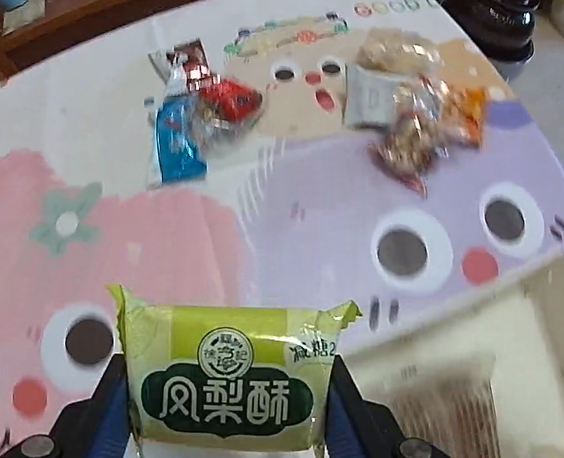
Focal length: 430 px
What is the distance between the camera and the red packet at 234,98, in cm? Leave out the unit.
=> 33.0
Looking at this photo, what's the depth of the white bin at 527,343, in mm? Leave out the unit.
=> 286
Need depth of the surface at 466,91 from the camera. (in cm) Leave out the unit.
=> 32.5
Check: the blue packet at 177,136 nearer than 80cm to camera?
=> yes
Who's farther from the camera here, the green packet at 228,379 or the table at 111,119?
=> table
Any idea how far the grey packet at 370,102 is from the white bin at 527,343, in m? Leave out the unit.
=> 0.228
